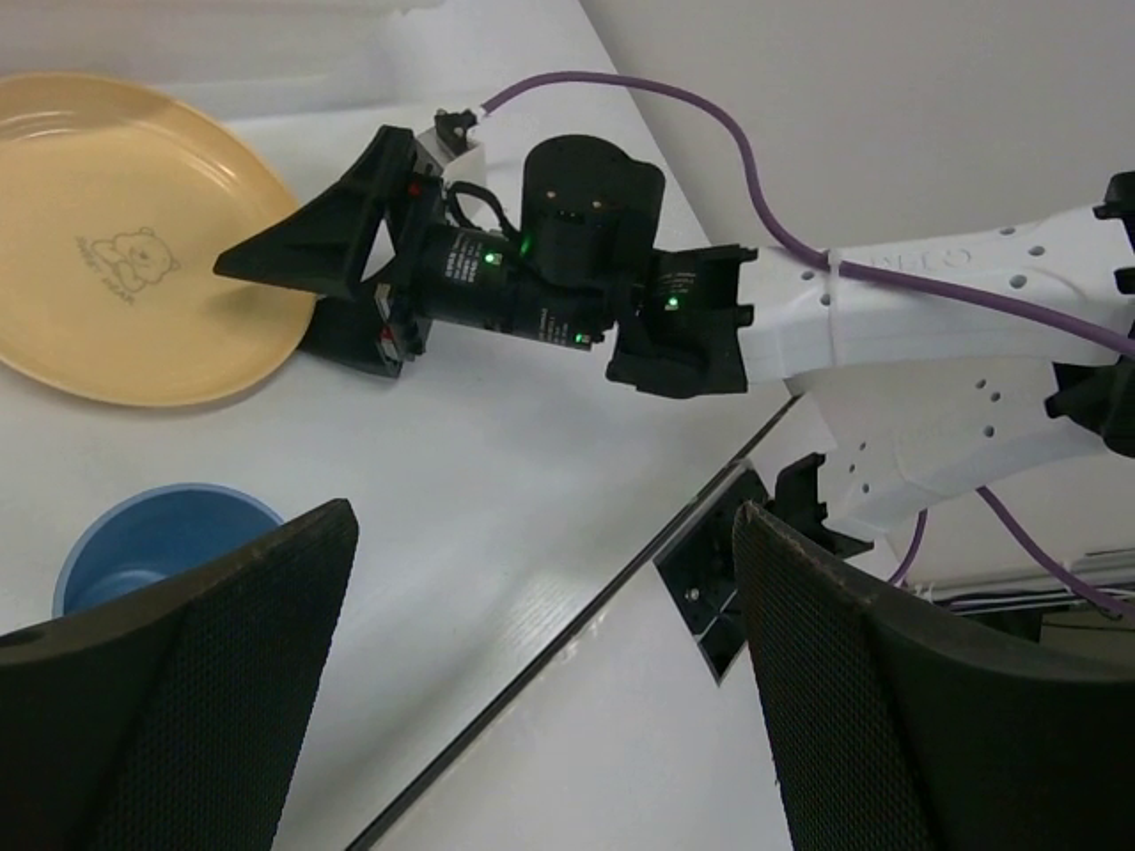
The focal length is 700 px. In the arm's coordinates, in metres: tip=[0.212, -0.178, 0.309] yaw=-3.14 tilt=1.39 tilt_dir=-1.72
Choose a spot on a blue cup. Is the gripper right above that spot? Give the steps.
Blue cup: pixel (171, 530)
Where the gripper would land: (192, 652)
Error right in the picture ≈ -0.036 m
Error up in the picture ≈ 0.039 m
Picture right, in the arm's axes = (cos(yaw), sin(yaw)) = (cos(-3.14), sin(-3.14)) = (-1.000, -0.002)
Picture up, in the arm's axes = (-sin(yaw), cos(yaw)) = (0.002, -1.000)
Move = error right · picture right + error up · picture up = -0.036 · (-1.000, -0.002) + 0.039 · (0.002, -1.000) = (0.036, -0.039) m
Target = tip + move = (0.212, -0.178) + (0.036, -0.039) = (0.248, -0.217) m
Length of the move = √(0.036² + (-0.039)²) = 0.053 m
Lined up (within 0.02 m)? 0.053 ≥ 0.02, so no
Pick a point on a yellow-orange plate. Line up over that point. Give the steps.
Yellow-orange plate: pixel (128, 190)
Where the gripper would land: (192, 652)
Error right in the picture ≈ -0.095 m
Error up in the picture ≈ 0.248 m
Picture right, in the arm's axes = (cos(yaw), sin(yaw)) = (cos(-3.14), sin(-3.14)) = (-1.000, -0.002)
Picture up, in the arm's axes = (-sin(yaw), cos(yaw)) = (0.002, -1.000)
Move = error right · picture right + error up · picture up = -0.095 · (-1.000, -0.002) + 0.248 · (0.002, -1.000) = (0.095, -0.248) m
Target = tip + move = (0.212, -0.178) + (0.095, -0.248) = (0.307, -0.426) m
Length of the move = √(0.095² + (-0.248)²) = 0.266 m
Lined up before moving (within 0.02 m)? 0.266 ≥ 0.02, so no
